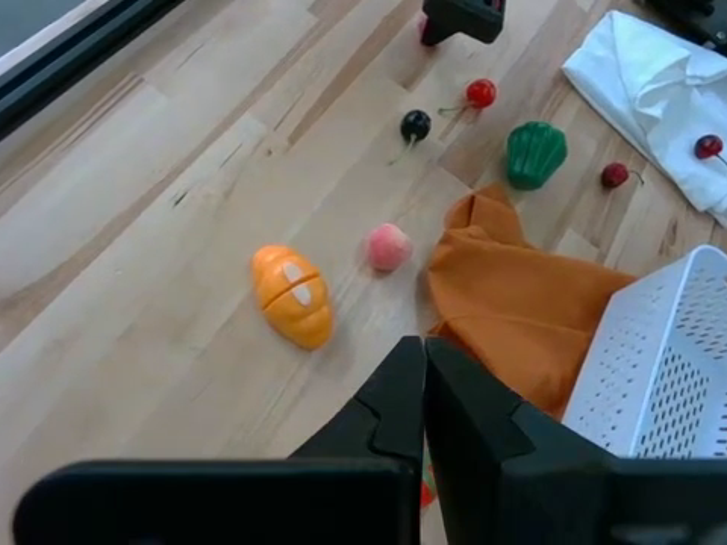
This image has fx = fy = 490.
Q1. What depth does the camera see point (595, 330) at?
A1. 0.378 meters

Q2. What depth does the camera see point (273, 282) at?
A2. 0.310 meters

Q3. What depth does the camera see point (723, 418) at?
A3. 0.379 meters

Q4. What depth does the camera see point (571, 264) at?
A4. 0.383 meters

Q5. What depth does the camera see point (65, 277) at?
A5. 0.305 meters

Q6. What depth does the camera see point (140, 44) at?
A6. 0.368 meters

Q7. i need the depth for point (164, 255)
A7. 0.325 meters

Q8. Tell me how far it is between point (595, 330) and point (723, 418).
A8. 0.130 meters

